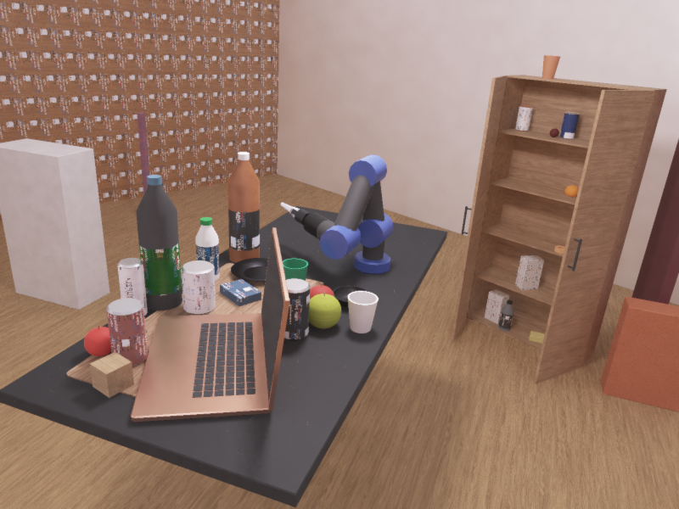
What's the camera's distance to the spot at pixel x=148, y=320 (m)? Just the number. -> 1.2
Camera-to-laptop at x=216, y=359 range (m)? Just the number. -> 1.1
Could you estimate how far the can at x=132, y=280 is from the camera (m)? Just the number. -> 1.2
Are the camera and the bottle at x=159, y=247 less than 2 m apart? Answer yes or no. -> yes
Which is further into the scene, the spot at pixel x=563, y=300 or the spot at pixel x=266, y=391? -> spot at pixel x=563, y=300
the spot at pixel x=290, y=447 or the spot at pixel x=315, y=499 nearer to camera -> spot at pixel x=290, y=447
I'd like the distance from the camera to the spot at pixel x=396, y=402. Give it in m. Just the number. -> 2.3
